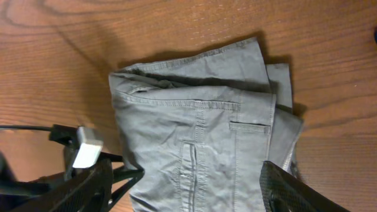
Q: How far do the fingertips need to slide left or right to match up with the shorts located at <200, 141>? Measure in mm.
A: Right by 18 mm
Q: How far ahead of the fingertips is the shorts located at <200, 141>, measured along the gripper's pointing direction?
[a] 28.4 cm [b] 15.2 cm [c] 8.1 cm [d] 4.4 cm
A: b
